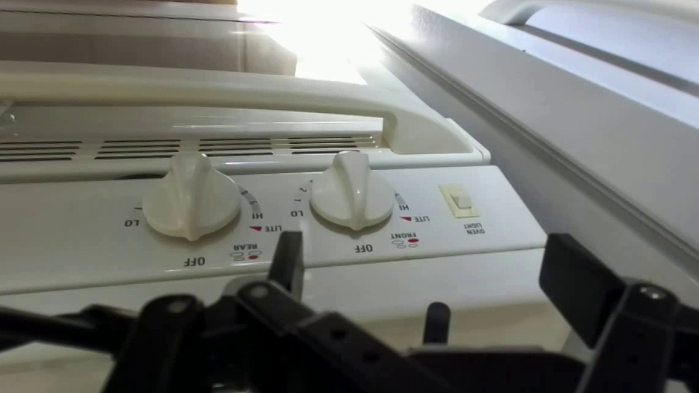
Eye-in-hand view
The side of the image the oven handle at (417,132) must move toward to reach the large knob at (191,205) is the left.
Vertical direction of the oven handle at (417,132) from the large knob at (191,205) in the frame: up
